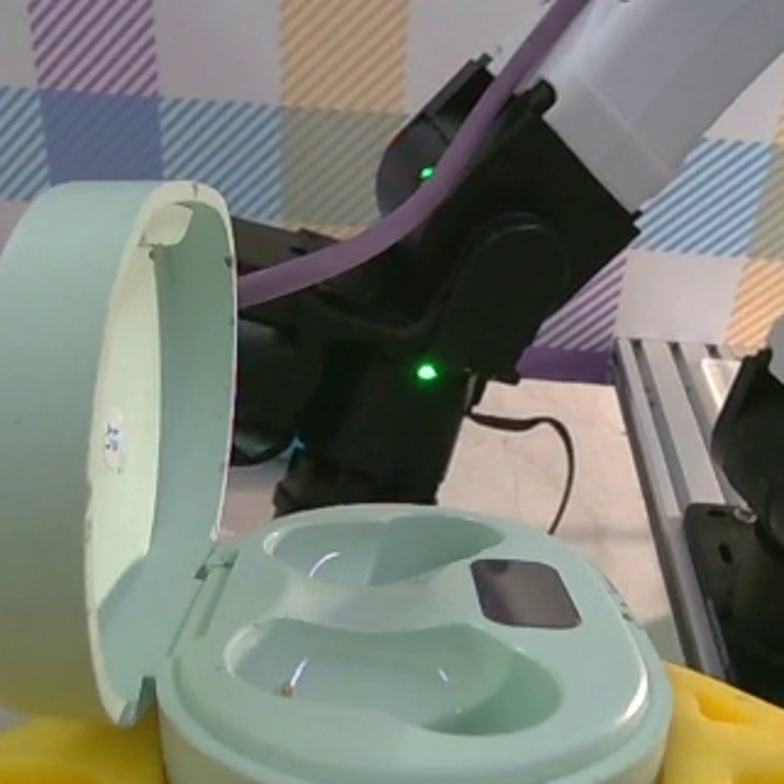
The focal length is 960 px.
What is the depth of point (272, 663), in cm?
7.4
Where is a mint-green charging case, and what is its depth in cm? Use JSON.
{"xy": [418, 689], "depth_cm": 7.3}
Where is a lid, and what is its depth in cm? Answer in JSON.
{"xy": [94, 450], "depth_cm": 6.0}
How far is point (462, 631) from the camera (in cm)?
7.7
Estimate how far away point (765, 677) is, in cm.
45.0
